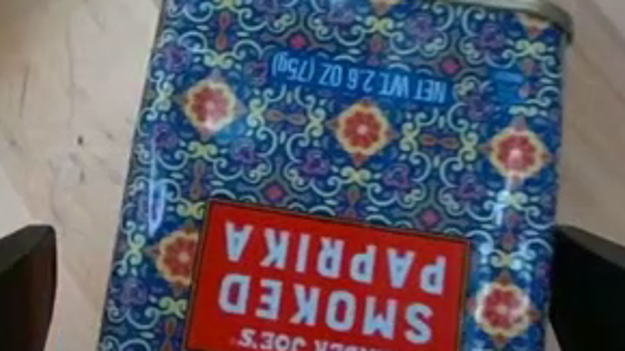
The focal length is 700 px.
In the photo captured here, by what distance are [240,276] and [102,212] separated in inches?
2.22

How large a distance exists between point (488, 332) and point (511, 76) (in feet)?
0.117

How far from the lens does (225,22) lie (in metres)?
0.099

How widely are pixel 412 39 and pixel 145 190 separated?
4.4cm

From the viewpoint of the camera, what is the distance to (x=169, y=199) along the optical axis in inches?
3.74

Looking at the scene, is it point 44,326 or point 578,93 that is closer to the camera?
point 44,326

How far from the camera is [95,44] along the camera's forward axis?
0.145 meters

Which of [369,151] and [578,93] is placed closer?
[369,151]

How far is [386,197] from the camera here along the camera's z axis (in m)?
0.099

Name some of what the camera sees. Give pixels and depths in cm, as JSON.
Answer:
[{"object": "smoked paprika tin", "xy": [343, 233], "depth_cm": 9.7}]

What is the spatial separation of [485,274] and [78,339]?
0.268ft

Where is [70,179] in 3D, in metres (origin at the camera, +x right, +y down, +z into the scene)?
(-0.050, 0.001, 0.140)

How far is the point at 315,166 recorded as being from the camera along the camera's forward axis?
0.098 meters

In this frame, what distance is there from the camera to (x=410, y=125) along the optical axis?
10.0 cm

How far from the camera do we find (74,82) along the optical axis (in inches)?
5.63

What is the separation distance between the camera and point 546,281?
100 mm

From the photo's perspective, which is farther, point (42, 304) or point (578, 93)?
point (578, 93)

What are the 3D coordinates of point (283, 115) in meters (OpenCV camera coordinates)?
(-0.004, -0.009, 0.099)
